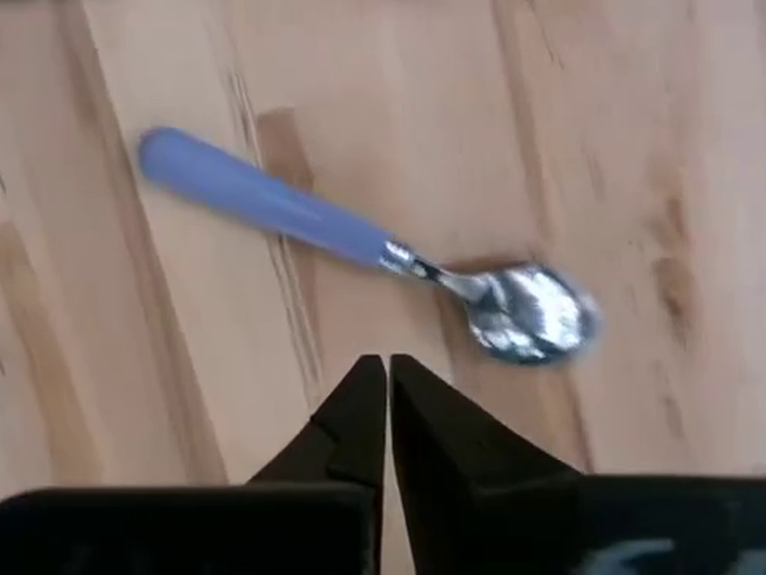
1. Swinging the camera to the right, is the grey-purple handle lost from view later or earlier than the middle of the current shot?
earlier
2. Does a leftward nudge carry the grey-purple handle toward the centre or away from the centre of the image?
away from the centre
